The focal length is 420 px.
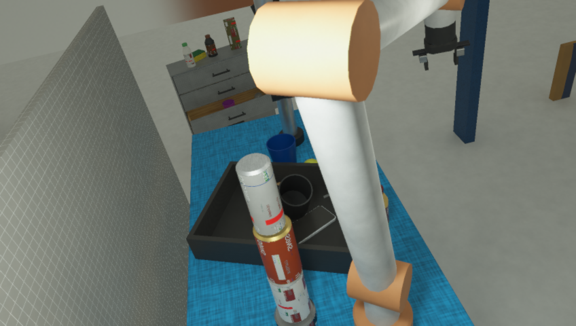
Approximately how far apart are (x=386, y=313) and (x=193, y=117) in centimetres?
210.5

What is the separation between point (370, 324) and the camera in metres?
0.797

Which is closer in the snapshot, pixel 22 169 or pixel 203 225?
pixel 22 169

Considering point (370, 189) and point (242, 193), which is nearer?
point (370, 189)

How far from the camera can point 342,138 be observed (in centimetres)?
42.9

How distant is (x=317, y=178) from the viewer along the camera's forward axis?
117.2 centimetres

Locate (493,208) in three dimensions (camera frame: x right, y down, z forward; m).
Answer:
(0.963, 0.215, 1.980)

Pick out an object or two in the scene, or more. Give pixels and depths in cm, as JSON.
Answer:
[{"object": "can", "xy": [292, 299], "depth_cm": 77.9}, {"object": "phone", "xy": [312, 223], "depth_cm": 106.4}]

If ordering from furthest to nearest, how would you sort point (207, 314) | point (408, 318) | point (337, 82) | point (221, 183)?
point (221, 183), point (207, 314), point (408, 318), point (337, 82)

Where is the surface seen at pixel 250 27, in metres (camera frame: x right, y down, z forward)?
(-0.032, -0.119, 0.370)

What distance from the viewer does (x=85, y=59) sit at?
1.015 meters

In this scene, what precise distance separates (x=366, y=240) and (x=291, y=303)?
0.891 ft

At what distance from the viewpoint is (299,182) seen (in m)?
1.056

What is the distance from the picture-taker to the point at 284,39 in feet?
1.163

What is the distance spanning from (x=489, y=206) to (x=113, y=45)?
68.40 inches

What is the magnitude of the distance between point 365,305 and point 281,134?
590 millimetres

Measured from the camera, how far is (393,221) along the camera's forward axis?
40.80 inches

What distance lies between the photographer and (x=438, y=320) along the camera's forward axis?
0.817 meters
